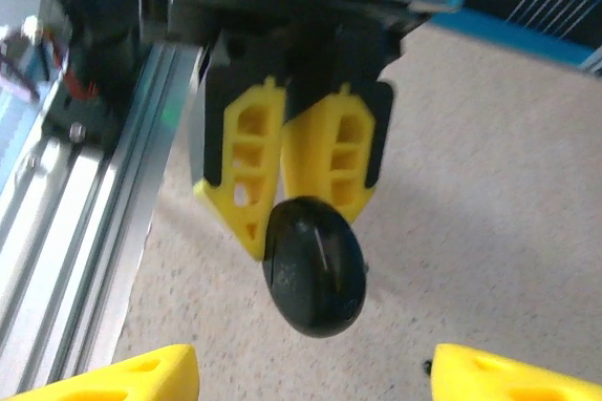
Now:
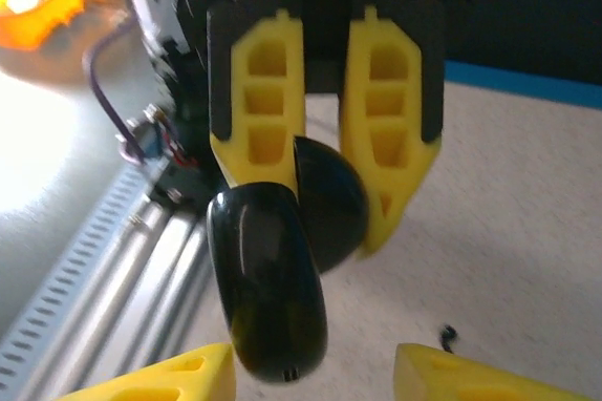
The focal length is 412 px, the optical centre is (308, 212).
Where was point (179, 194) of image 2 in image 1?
[84, 133]
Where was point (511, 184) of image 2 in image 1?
[418, 121]
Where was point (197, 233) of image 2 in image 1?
[109, 173]
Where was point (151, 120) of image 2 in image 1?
[32, 36]
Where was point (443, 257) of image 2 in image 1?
hidden
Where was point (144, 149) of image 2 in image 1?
[22, 70]
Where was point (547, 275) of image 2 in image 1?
[443, 209]
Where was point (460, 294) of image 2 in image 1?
[372, 229]
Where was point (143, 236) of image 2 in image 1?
[42, 182]
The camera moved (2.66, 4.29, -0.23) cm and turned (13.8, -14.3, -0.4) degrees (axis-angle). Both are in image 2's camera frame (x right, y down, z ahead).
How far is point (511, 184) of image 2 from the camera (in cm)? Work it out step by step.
Same point in image 1: (418, 121)
Lens distortion: small
Without the rotation = (418, 121) rotated by (-13.8, 14.3, 0.4) degrees = (535, 219)
Shift in y = 219 − 184 = 35 px
Pixels from centre = 219 − 212 = 7 px
Depth = (focal length × move down − pixels from centre × move ahead) ÷ shift = (412 × 4.29 − 7 × (-0.23)) ÷ 35 = (1767.48 − (-1.61)) ÷ 35 = 1769.09 ÷ 35 = 50.5 cm
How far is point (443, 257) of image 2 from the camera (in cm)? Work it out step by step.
Same point in image 1: hidden, so can't triangulate
Depth by eye ≈ 43.7 cm
